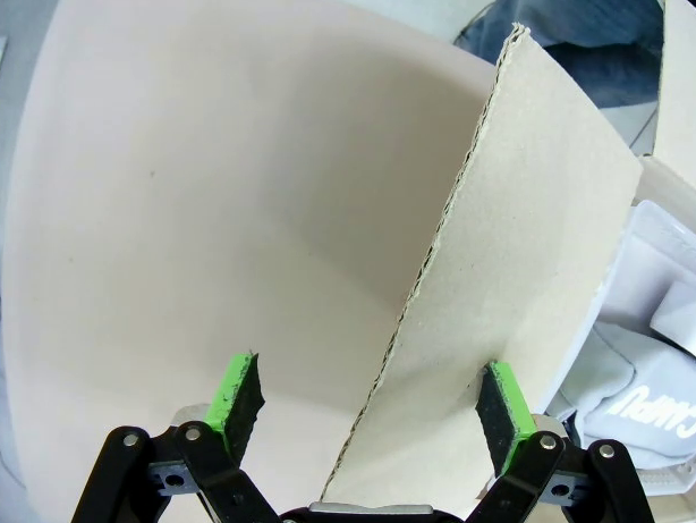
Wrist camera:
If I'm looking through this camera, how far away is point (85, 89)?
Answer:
23 cm.
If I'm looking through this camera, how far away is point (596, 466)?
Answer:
8 cm.
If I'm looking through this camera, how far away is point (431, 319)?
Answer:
12 cm.
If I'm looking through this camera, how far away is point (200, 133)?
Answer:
25 cm.
